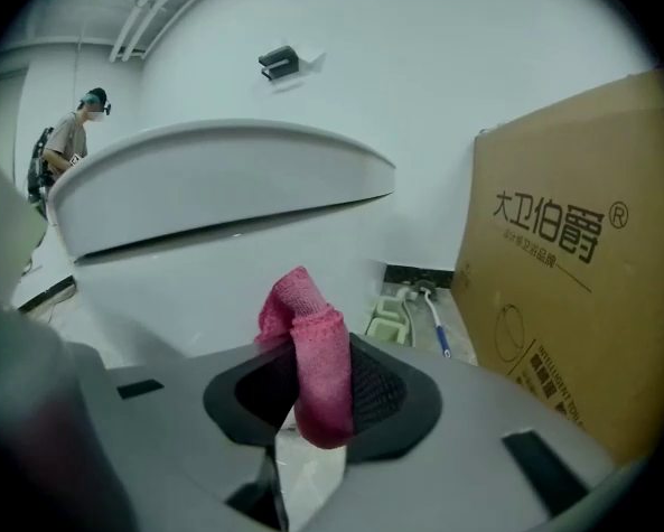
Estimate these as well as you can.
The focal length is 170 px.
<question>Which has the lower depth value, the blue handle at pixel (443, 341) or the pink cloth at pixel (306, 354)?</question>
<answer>pink cloth</answer>
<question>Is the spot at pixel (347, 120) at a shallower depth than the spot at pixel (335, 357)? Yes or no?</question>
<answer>No</answer>
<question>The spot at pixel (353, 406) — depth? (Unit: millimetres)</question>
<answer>95</answer>
